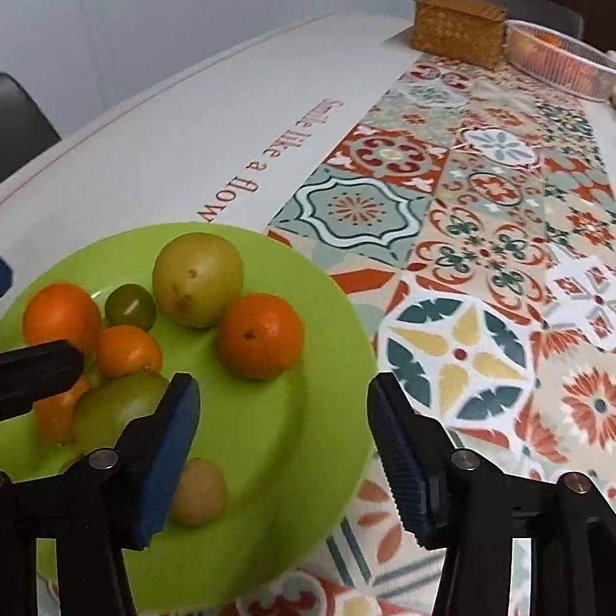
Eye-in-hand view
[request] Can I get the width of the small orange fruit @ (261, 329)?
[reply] 4.0 cm.
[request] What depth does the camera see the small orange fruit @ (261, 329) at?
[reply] 17.9 cm.
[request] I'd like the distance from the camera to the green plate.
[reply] 17.1 cm.
